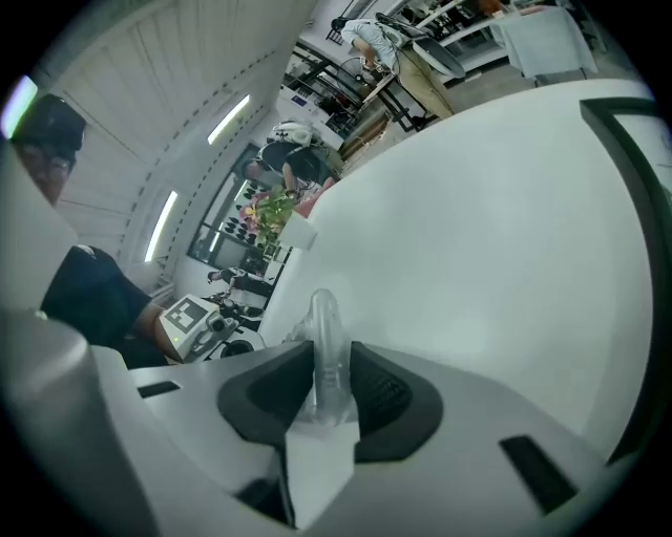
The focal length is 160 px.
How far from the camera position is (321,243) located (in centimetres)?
29.7

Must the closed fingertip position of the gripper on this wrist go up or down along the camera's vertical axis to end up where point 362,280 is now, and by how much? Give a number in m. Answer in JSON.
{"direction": "up", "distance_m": 0.037}

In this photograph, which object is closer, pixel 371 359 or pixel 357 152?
pixel 371 359

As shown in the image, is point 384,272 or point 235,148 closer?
point 384,272

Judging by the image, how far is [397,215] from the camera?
15.3 centimetres

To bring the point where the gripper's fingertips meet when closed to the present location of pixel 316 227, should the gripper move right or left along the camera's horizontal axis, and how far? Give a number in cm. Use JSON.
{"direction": "left", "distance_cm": 4.1}

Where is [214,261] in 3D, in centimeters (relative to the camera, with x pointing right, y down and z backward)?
(-319.6, -9.8, -355.0)

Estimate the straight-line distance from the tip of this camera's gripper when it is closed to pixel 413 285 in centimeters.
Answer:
7.4

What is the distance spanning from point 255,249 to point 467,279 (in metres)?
4.596

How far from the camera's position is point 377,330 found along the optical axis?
4.61 inches

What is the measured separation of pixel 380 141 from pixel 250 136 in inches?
138.87

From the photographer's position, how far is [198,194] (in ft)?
9.609

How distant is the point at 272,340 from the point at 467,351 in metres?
0.358

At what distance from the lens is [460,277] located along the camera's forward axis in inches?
3.20

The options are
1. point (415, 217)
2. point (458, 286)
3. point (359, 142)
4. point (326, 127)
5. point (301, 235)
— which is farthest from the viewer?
point (326, 127)

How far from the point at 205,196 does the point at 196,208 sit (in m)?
0.357

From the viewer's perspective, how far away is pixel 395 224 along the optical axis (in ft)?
0.494

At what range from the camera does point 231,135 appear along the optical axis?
285.1 centimetres

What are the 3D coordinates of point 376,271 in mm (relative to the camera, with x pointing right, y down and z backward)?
(38, 5, -148)

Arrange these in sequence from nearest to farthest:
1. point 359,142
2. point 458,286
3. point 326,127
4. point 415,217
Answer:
1. point 458,286
2. point 415,217
3. point 359,142
4. point 326,127

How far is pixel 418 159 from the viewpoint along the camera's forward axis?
15.4 cm

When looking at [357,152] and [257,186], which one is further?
[257,186]

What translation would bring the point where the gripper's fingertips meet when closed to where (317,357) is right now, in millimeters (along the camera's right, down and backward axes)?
(-5, 7, 13)

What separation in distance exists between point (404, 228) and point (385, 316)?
3.20 inches

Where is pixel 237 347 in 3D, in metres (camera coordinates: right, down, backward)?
(-0.144, 0.121, -0.194)

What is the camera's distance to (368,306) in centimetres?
13.7

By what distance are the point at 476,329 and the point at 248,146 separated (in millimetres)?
5434
